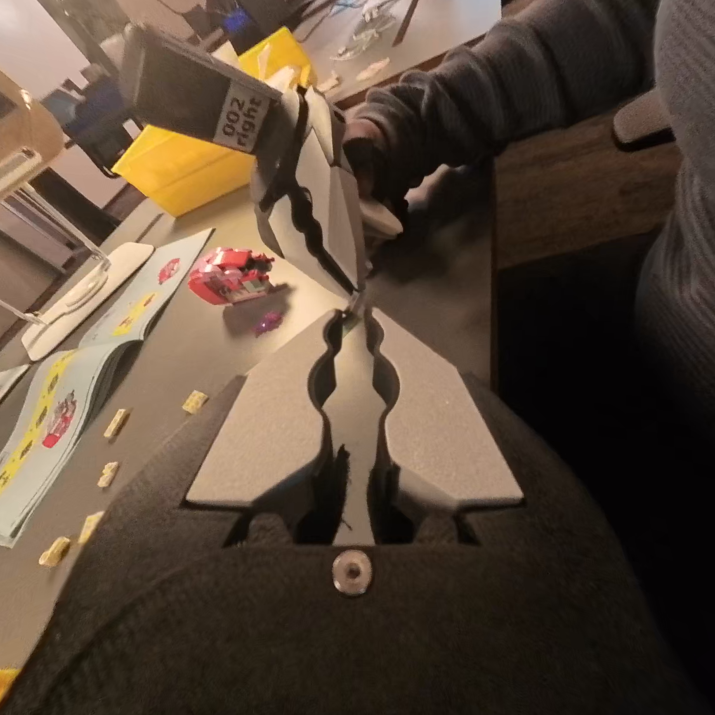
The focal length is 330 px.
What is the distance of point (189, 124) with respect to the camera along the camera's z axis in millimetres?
198

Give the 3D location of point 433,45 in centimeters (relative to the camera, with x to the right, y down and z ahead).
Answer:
(11.5, -47.2, 48.5)

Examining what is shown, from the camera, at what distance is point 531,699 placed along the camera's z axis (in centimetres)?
4.1

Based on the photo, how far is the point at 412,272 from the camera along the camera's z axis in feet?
0.79

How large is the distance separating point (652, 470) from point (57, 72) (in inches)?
227.87

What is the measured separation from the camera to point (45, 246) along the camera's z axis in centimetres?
338.0

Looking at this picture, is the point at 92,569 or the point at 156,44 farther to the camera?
the point at 156,44

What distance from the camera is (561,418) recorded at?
24.1cm

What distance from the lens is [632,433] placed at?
0.21 meters

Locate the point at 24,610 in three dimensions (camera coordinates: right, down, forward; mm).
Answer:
(-209, 158, 214)

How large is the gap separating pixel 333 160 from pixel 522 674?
0.19m

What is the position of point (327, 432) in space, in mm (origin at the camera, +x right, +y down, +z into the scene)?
(-7, 17, 79)

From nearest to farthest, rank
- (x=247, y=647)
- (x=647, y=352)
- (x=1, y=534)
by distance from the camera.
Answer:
(x=247, y=647) < (x=647, y=352) < (x=1, y=534)

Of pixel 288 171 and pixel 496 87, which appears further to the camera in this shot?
pixel 496 87

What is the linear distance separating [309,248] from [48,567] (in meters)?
0.27

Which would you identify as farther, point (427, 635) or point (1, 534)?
point (1, 534)

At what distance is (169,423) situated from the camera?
0.850ft

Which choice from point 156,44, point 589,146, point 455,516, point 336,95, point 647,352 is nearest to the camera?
point 455,516

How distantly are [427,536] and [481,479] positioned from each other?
18 millimetres

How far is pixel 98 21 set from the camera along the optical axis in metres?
3.85

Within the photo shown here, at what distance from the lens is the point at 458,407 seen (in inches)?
3.38

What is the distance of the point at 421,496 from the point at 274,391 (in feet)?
0.15

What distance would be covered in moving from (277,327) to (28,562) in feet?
0.78
